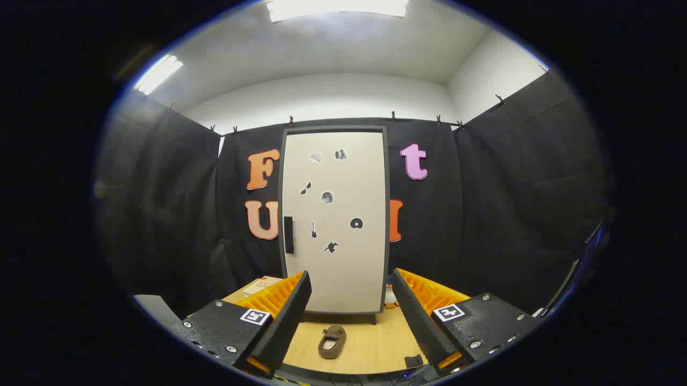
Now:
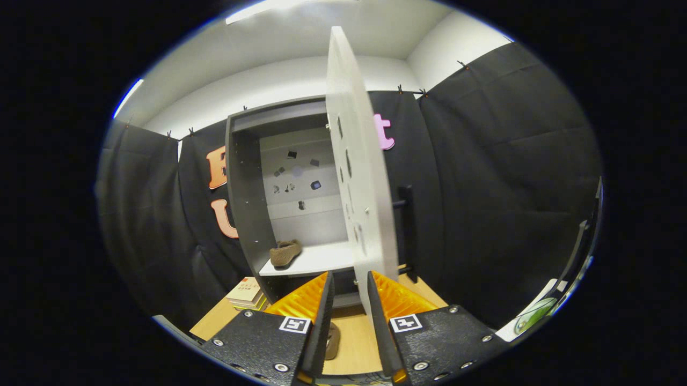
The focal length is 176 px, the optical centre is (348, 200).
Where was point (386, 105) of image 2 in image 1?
[423, 135]
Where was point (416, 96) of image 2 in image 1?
[453, 128]
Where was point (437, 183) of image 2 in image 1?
[460, 215]
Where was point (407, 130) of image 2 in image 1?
[440, 162]
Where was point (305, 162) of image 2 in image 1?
hidden
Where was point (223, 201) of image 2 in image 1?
[258, 203]
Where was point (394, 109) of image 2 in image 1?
[431, 139]
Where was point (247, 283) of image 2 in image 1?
[266, 281]
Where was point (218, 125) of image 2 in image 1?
[263, 130]
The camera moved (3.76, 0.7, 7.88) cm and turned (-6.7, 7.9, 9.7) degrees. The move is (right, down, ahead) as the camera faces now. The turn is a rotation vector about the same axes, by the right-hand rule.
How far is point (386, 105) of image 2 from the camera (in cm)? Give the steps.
Match in image 1: (423, 135)
Lens distortion: too large to triangulate
Estimated depth ≈ 107.8 cm
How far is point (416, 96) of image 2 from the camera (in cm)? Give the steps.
Match in image 1: (453, 128)
Lens distortion: too large to triangulate
Estimated depth ≈ 108.0 cm
